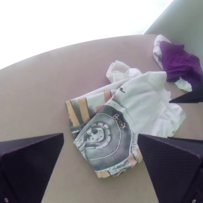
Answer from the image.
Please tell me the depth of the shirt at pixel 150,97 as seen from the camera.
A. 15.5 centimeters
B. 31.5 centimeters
B
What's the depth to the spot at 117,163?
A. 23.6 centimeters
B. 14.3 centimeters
A
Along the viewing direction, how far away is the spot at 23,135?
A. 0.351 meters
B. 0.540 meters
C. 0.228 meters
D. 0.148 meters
C
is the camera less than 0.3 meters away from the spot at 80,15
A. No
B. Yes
A
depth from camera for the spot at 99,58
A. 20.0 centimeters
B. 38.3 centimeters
B
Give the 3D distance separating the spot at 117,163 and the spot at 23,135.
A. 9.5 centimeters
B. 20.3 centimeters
B
